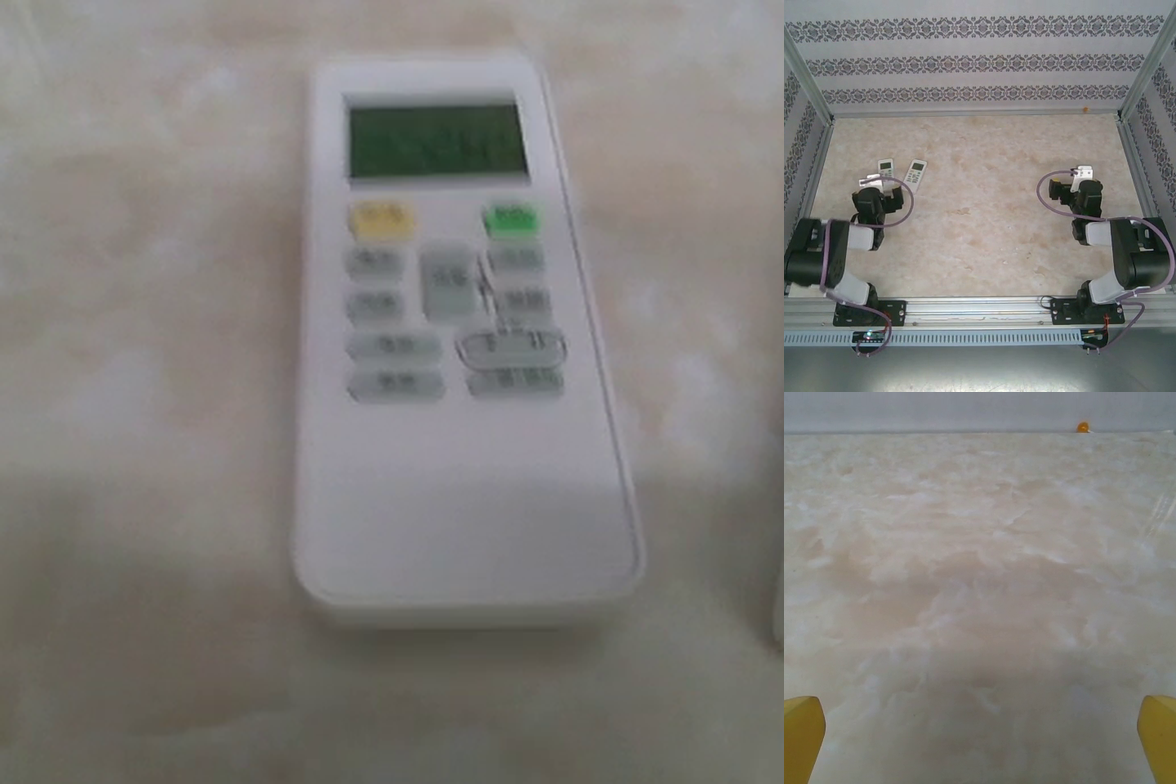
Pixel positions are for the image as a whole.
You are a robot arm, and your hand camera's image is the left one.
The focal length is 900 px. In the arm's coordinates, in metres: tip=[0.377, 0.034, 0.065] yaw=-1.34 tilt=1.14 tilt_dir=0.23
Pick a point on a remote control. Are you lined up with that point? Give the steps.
Remote control: at (464, 337)
Spot straight below the gripper: (366, 767)
Error right in the image ~ 0.017 m
Error up in the image ~ 0.068 m
Image right, in the arm's axes = (cos(yaw), sin(yaw)) = (cos(-1.34), sin(-1.34)) = (0.229, -0.973)
Image up, in the arm's axes = (-sin(yaw), cos(yaw)) = (0.973, 0.229)
Move = error right * image right + error up * image up = 0.017 * (0.229, -0.973) + 0.068 * (0.973, 0.229) = (0.070, -0.001) m
Target = tip + move = (0.377, 0.034) + (0.070, -0.001) = (0.447, 0.033) m
Distance to move = sqrt(0.070**2 + (-0.001)**2) = 0.070 m
Lined up (within 0.02 m)? 0.070 >= 0.02, so no
